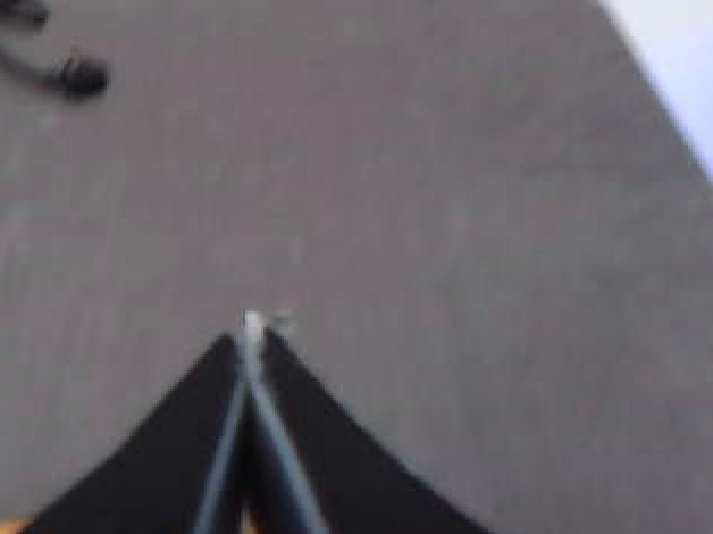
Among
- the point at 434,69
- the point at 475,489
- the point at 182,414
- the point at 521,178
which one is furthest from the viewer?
the point at 434,69

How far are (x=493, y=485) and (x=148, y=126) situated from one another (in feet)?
1.27

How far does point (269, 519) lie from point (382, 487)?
0.067 ft

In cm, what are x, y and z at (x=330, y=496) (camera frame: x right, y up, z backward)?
(-0.2, -2.0, -9.1)

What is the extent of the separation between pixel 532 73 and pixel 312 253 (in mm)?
300

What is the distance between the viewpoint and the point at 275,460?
103mm

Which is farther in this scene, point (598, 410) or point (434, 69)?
point (434, 69)

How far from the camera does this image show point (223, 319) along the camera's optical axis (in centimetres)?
66.7

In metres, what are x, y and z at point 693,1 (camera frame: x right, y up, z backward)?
(0.340, 0.270, -1.057)

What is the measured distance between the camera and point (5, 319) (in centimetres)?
64.6

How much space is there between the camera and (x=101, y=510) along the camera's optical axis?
86 millimetres

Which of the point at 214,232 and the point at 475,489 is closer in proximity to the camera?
the point at 475,489

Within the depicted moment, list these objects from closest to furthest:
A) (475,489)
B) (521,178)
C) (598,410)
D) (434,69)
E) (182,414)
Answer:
1. (182,414)
2. (475,489)
3. (598,410)
4. (521,178)
5. (434,69)

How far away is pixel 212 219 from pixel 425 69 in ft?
0.87

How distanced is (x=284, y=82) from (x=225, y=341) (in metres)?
0.75

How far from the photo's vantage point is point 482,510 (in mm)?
590

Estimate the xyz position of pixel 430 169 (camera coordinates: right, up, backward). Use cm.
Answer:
(5.7, 7.5, -79.3)

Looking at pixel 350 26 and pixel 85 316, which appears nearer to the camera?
pixel 85 316

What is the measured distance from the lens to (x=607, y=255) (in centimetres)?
74.4

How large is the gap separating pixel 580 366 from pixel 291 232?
0.21 meters

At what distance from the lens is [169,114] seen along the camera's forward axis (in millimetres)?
808

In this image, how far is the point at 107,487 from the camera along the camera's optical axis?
0.09 meters

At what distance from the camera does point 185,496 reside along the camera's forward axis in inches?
3.51
